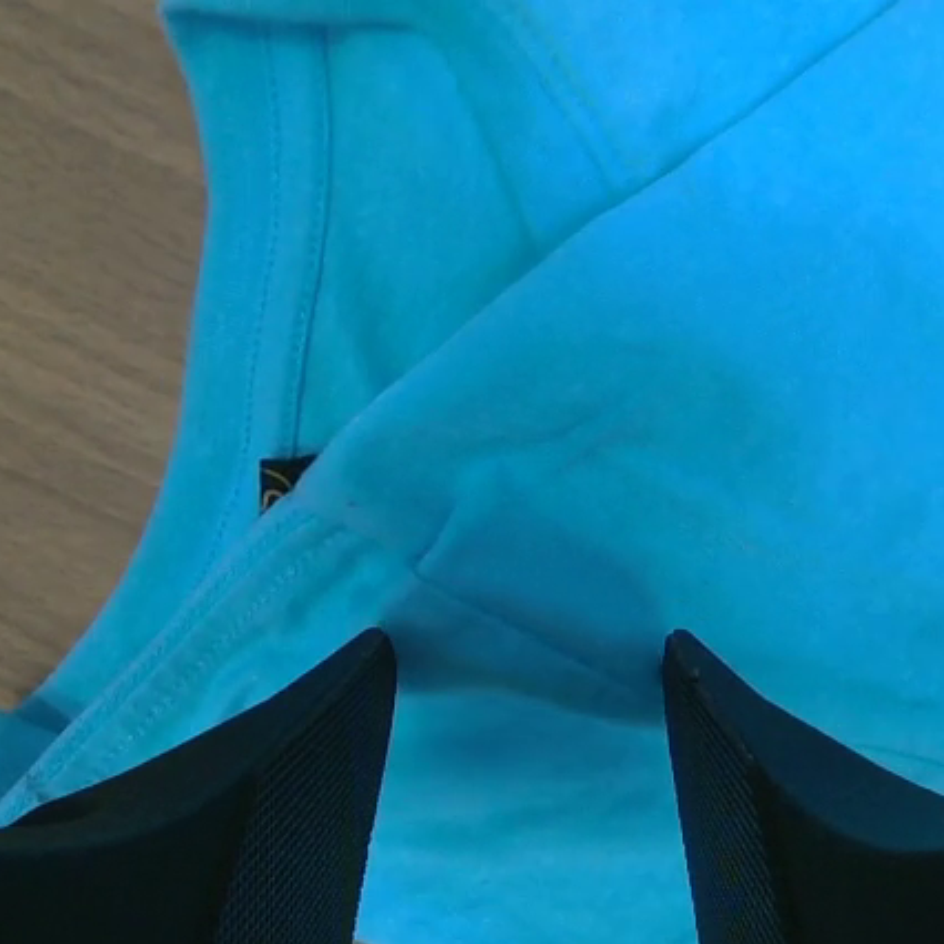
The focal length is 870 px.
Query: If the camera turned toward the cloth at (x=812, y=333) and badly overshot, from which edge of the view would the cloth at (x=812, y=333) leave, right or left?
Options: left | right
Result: left
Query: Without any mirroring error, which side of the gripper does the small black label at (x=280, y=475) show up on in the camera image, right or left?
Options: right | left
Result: left
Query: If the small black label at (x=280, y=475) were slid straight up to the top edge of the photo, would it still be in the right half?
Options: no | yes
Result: no
